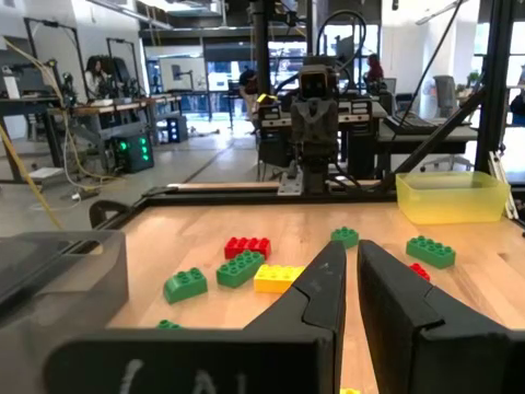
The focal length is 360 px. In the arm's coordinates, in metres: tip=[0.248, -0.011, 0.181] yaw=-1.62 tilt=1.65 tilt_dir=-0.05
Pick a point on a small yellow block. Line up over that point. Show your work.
Small yellow block: pixel (275, 277)
Spot straight below the gripper: below the picture
Gap right in the picture ≈ -0.068 m
Gap up in the picture ≈ 0.296 m
Picture right, in the arm's axes = (cos(yaw), sin(yaw)) = (cos(-1.62), sin(-1.62)) = (-0.049, -0.999)
Picture up, in the arm's axes = (-sin(yaw), cos(yaw)) = (0.999, -0.049)
Move = gap right × picture right + gap up × picture up = -0.068 × (-0.049, -0.999) + 0.296 × (0.999, -0.049) = (0.299, 0.053) m
Target = tip + move = (0.248, -0.011) + (0.299, 0.053) = (0.547, 0.042) m
Distance to move = √(0.299² + 0.053²) = 0.304 m
Lined up to begin with (within 0.02 m)? 0.304 ≥ 0.02, so no
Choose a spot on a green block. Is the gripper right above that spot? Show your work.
Green block: pixel (428, 251)
Spot straight below the gripper: below the picture
Gap right in the picture ≈ 0.141 m
Gap up in the picture ≈ 0.364 m
Picture right, in the arm's axes = (cos(yaw), sin(yaw)) = (cos(-1.62), sin(-1.62)) = (-0.049, -0.999)
Picture up, in the arm's axes = (-sin(yaw), cos(yaw)) = (0.999, -0.049)
Move = gap right × picture right + gap up × picture up = 0.141 × (-0.049, -0.999) + 0.364 × (0.999, -0.049) = (0.357, -0.159) m
Target = tip + move = (0.248, -0.011) + (0.357, -0.159) = (0.605, -0.170) m
Distance to move = √(0.357² + (-0.159)²) = 0.391 m
Lined up (within 0.02 m)? 0.391 ≥ 0.02, so no
